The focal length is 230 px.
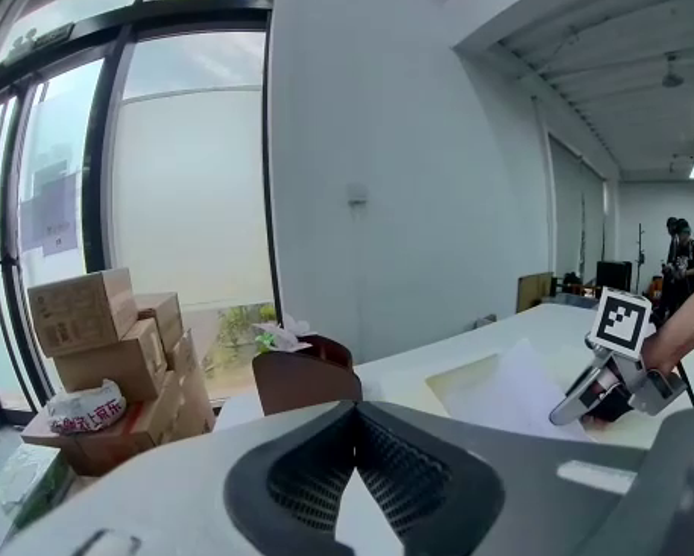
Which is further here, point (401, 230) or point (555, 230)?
point (555, 230)

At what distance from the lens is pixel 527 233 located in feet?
4.98

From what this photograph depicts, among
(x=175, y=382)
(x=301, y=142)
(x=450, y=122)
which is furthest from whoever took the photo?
(x=450, y=122)

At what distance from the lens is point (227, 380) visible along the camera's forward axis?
123.1 cm

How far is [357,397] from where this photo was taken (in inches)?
12.67

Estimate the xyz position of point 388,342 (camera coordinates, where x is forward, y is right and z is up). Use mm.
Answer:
(1144, 213, -334)

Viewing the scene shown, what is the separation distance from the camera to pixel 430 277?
3.936ft

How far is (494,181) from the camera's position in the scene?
1.32m

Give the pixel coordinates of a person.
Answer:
(681, 259)

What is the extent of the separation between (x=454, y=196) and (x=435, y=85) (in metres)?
0.69

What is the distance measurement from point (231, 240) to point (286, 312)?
523mm

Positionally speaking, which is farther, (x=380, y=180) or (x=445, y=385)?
(x=380, y=180)

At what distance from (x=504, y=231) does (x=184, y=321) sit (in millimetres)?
2088

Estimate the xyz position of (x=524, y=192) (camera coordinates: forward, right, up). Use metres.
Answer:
(1.466, 1.370, 0.687)

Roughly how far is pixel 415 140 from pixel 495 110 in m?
0.90

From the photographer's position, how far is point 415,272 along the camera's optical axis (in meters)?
1.16

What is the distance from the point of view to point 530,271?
157.9 centimetres

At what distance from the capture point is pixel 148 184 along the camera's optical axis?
37.11 inches
